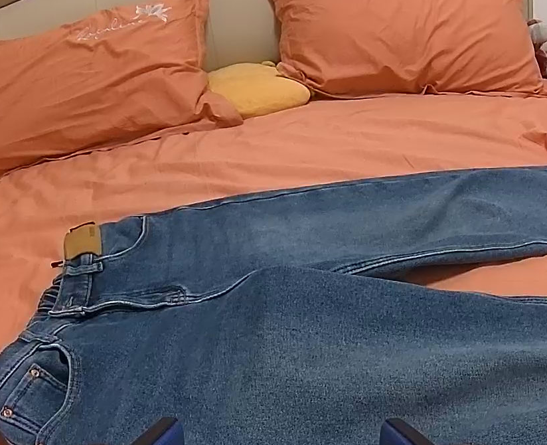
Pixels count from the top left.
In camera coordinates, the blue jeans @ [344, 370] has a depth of 379 millimeters.
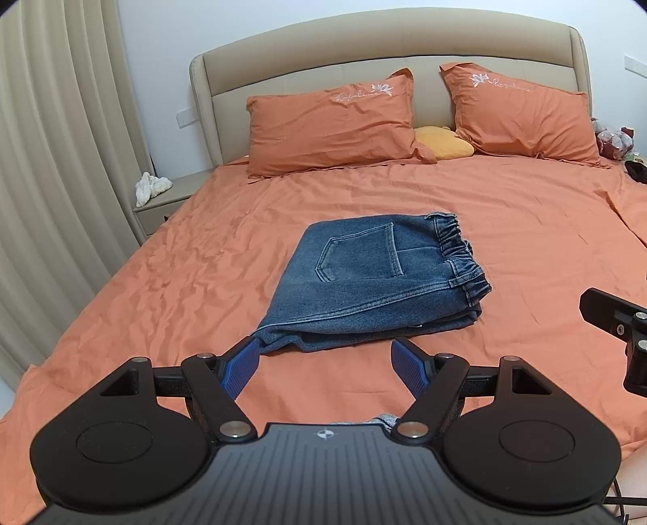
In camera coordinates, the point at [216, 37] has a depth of 1067 millimeters.
